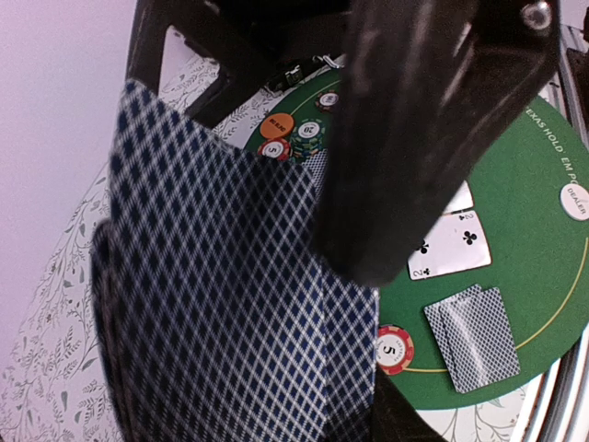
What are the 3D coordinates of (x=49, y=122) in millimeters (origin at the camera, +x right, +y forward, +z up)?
(-406, 400, 157)

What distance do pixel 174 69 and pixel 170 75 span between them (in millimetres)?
18

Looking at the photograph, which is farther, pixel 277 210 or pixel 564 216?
pixel 564 216

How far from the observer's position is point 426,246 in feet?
0.945

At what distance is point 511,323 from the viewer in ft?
0.758

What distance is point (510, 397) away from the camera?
0.663 ft

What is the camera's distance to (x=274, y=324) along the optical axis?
65 mm

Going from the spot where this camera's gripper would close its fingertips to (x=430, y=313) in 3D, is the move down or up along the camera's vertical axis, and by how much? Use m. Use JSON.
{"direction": "down", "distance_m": 0.036}

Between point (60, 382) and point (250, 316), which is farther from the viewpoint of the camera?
point (60, 382)

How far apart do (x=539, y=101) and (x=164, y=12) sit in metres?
0.469

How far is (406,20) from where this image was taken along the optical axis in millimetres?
29

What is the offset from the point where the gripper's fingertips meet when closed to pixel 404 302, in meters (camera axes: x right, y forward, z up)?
(0.105, 0.179, -0.028)

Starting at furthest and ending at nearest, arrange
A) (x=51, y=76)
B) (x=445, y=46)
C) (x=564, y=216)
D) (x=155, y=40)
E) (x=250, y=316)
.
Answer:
(x=51, y=76) → (x=564, y=216) → (x=155, y=40) → (x=250, y=316) → (x=445, y=46)

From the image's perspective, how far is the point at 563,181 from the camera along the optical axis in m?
0.269

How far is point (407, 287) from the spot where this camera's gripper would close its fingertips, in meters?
0.215

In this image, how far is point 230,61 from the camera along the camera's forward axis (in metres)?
0.114

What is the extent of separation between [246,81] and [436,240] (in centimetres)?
24.5

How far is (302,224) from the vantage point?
2.97 inches

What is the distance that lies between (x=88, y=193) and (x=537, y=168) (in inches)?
27.49

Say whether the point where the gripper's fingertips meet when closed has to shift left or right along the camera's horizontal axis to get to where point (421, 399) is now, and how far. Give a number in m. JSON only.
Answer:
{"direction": "right", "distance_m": 0.113}

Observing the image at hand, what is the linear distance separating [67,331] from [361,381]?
482 mm

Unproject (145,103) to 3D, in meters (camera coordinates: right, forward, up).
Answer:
(-0.023, 0.044, 0.018)

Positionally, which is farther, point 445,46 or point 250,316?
point 250,316

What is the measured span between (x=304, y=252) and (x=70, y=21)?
22.91 inches

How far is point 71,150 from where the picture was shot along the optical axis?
1.488 feet

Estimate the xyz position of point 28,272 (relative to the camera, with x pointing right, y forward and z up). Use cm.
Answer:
(-47.0, 41.9, -9.9)

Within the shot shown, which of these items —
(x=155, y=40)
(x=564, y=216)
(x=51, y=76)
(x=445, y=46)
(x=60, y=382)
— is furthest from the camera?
(x=51, y=76)
